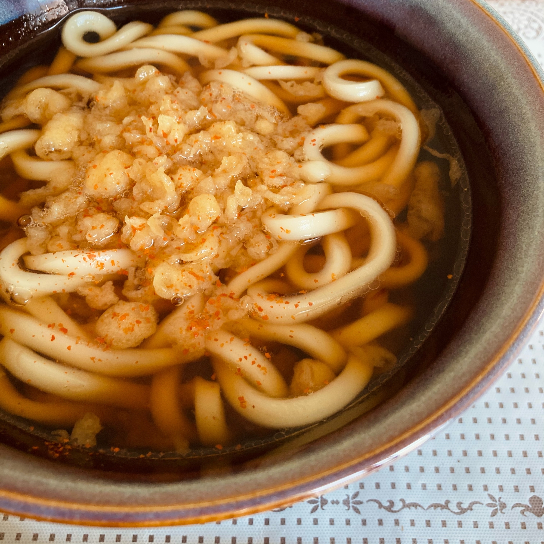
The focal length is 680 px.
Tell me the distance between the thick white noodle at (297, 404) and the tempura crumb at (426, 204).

0.085 metres.

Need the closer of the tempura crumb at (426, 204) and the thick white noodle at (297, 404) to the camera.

The thick white noodle.

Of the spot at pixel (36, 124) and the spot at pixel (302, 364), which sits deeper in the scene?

The spot at pixel (36, 124).

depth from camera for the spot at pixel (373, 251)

0.225 metres.

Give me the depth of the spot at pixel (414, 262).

0.226 metres.

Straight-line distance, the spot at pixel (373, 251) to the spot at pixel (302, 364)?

0.045 metres.

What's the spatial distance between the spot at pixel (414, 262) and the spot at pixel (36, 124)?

0.145 metres.

